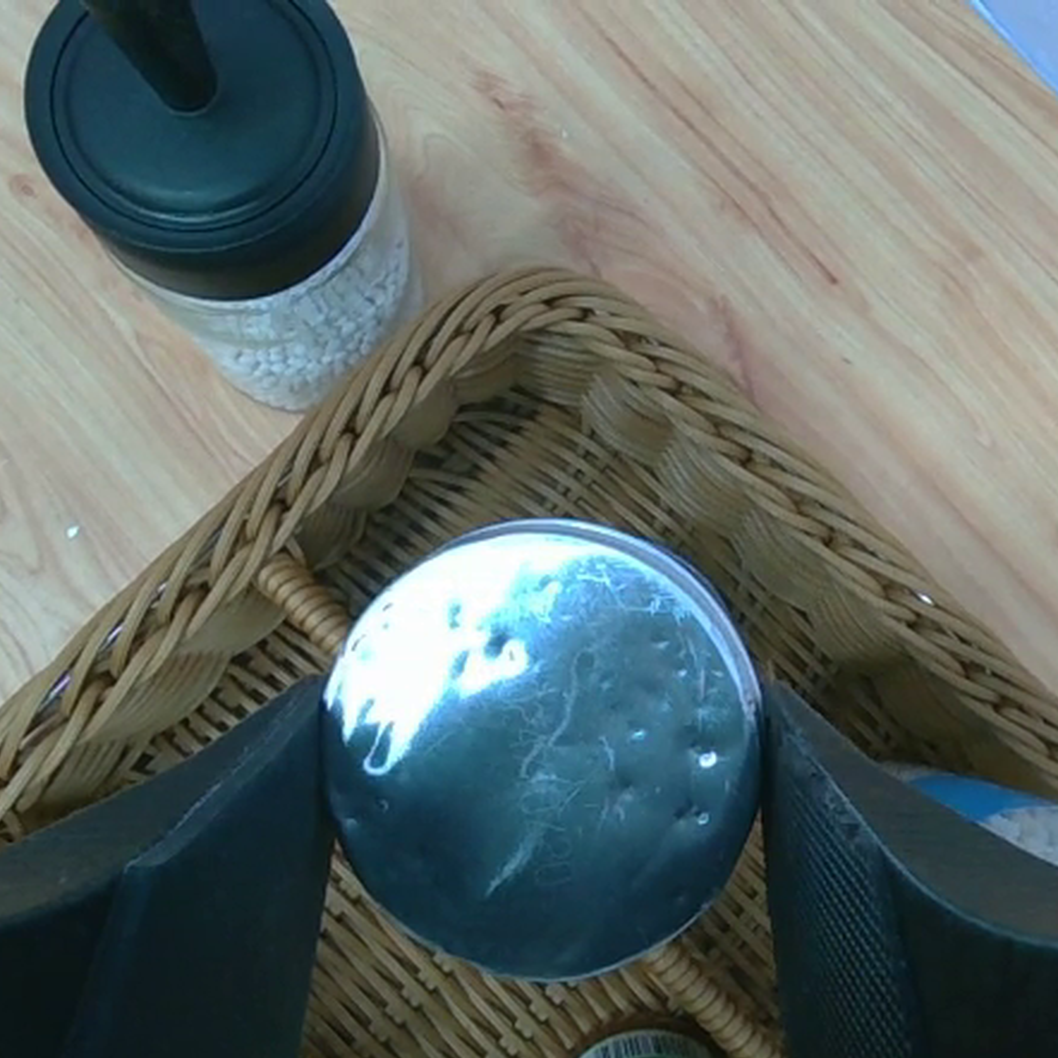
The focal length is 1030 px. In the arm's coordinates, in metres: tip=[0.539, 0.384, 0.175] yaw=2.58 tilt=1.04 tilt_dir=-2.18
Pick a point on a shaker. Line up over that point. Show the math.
Shaker: at (542, 680)
Spot straight below the gripper: (545, 702)
Offset right in the picture ≈ -0.002 m
Offset up in the picture ≈ 0.001 m
Picture right, in the arm's axes = (cos(yaw), sin(yaw)) = (cos(2.58), sin(2.58)) = (-0.846, 0.533)
Picture up, in the arm's axes = (-sin(yaw), cos(yaw)) = (-0.533, -0.846)
Move = offset right × picture right + offset up × picture up = -0.002 × (-0.846, 0.533) + 0.001 × (-0.533, -0.846) = (0.001, -0.002) m
Target = tip + move = (0.539, 0.384) + (0.001, -0.002) = (0.540, 0.382) m
Distance to move = √(0.001² + (-0.002)²) = 0.002 m
Lined up before the move (within 0.02 m)? 0.002 < 0.02, so yes
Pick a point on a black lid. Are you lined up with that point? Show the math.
Black lid: at (219, 190)
Spot straight below the gripper: (545, 702)
Offset right in the picture ≈ -0.060 m
Offset up in the picture ≈ 0.093 m
Picture right, in the arm's axes = (cos(yaw), sin(yaw)) = (cos(2.58), sin(2.58)) = (-0.846, 0.533)
Picture up, in the arm's axes = (-sin(yaw), cos(yaw)) = (-0.533, -0.846)
Move = offset right × picture right + offset up × picture up = -0.060 × (-0.846, 0.533) + 0.093 × (-0.533, -0.846) = (0.001, -0.111) m
Target = tip + move = (0.539, 0.384) + (0.001, -0.111) = (0.540, 0.273) m
Distance to move = √(0.001² + (-0.111)²) = 0.111 m
Lined up (within 0.02 m)? 0.111 ≥ 0.02, so no
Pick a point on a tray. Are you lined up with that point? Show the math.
Tray: at (534, 408)
Spot straight below the gripper: (545, 702)
Offset right in the picture ≈ 0.000 m
Offset up in the picture ≈ 0.086 m
Picture right, in the arm's axes = (cos(yaw), sin(yaw)) = (cos(2.58), sin(2.58)) = (-0.846, 0.533)
Picture up, in the arm's axes = (-sin(yaw), cos(yaw)) = (-0.533, -0.846)
Move = offset right × picture right + offset up × picture up = 0.000 × (-0.846, 0.533) + 0.086 × (-0.533, -0.846) = (-0.046, -0.073) m
Target = tip + move = (0.539, 0.384) + (-0.046, -0.073) = (0.493, 0.311) m
Distance to move = √((-0.046)² + (-0.073)²) = 0.086 m
Lined up (within 0.02 m)? 0.086 ≥ 0.02, so no
